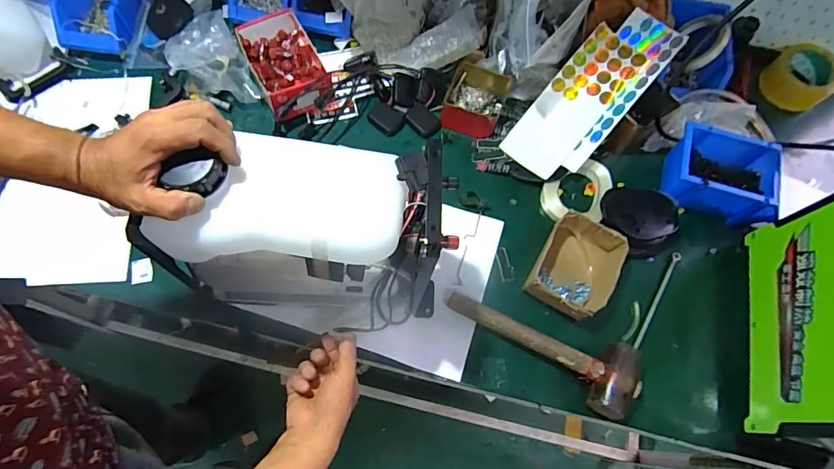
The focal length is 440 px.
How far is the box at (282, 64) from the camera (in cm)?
77.7
